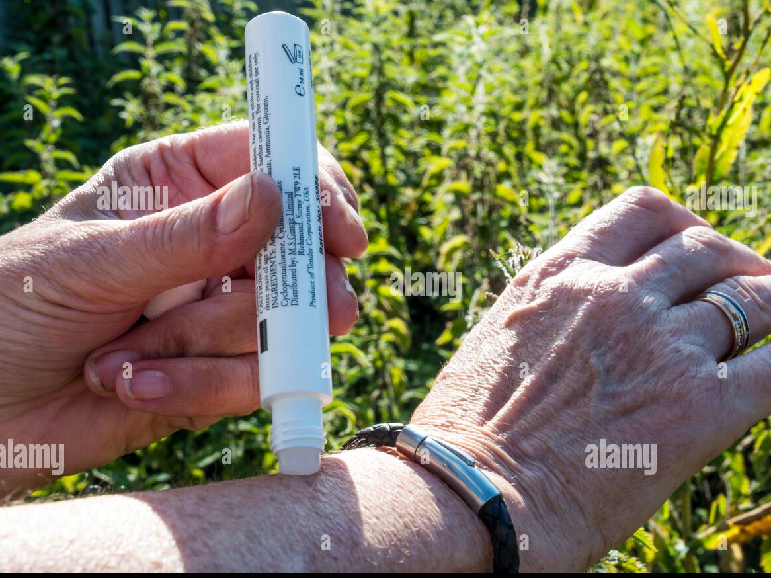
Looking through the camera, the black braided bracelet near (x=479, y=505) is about 12.6 inches away.
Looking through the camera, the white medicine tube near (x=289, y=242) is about 13.3 inches away.
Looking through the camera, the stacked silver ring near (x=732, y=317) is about 14.1 inches away.
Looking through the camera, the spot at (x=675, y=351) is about 13.8 inches away.
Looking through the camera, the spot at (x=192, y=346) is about 15.5 inches away.
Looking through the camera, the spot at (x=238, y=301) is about 15.4 inches away.
